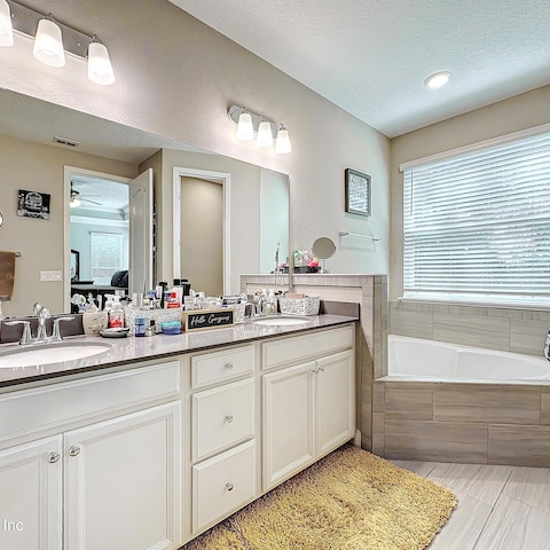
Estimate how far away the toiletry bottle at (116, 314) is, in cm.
160.1
